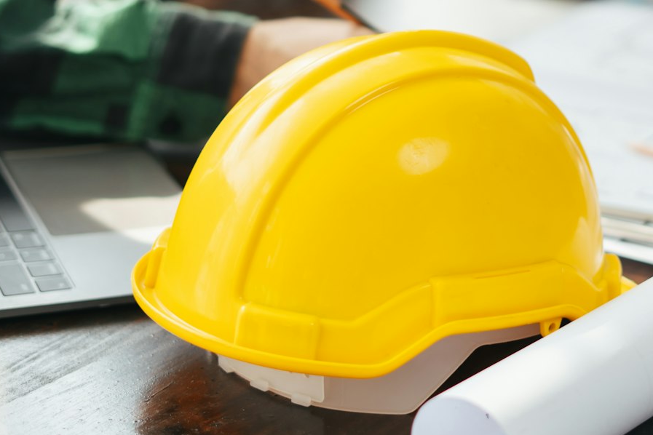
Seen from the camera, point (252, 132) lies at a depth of 44.9 inches.
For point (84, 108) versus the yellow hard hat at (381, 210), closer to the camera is the yellow hard hat at (381, 210).
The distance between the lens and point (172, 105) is 55.4 inches.
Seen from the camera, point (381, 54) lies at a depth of 45.7 inches.
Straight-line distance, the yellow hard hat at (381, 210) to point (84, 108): 14.9 inches.
